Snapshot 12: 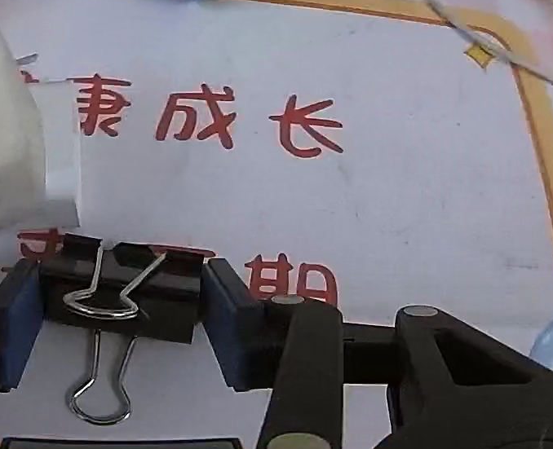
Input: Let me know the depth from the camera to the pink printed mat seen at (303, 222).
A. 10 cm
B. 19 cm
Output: B.
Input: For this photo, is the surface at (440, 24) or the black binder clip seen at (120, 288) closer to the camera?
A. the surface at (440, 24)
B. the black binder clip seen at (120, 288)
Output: B.
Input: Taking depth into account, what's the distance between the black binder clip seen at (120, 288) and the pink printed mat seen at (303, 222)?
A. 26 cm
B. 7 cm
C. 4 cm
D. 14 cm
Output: B.
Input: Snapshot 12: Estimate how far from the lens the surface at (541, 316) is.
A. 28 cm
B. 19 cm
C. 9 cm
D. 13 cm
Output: B.
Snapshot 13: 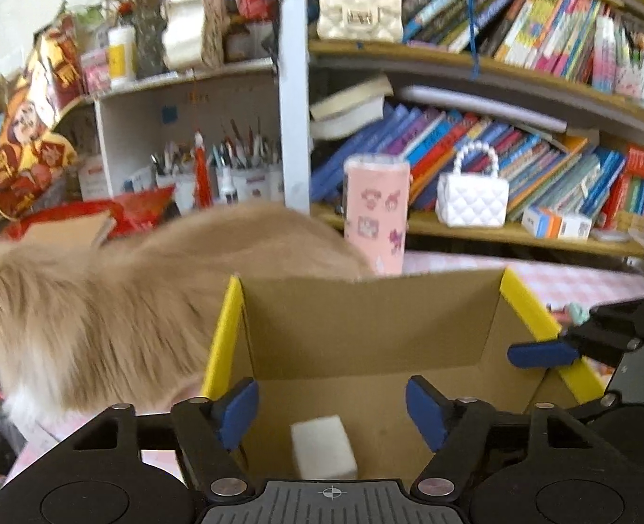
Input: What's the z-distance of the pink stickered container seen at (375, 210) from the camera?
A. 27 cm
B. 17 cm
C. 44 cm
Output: C.
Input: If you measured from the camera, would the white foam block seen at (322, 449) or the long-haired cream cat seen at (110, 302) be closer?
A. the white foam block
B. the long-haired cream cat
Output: A.
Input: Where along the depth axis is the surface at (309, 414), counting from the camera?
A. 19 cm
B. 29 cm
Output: B.
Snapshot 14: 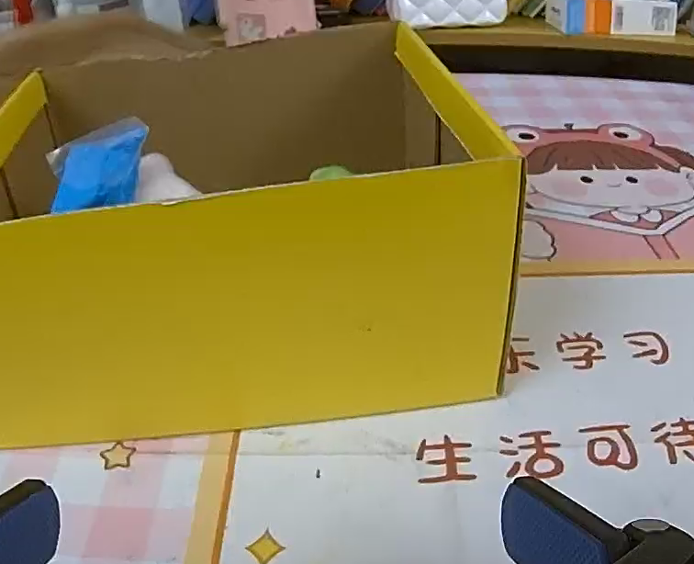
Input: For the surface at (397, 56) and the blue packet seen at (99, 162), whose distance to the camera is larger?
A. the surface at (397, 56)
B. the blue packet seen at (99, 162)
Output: A.
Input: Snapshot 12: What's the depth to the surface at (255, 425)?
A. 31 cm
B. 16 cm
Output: B.
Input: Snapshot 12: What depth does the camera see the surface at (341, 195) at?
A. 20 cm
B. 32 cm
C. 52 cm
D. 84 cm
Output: A.
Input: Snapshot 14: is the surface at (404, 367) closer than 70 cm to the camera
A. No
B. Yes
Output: B.
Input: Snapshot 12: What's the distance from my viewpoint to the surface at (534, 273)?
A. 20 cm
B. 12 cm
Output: A.
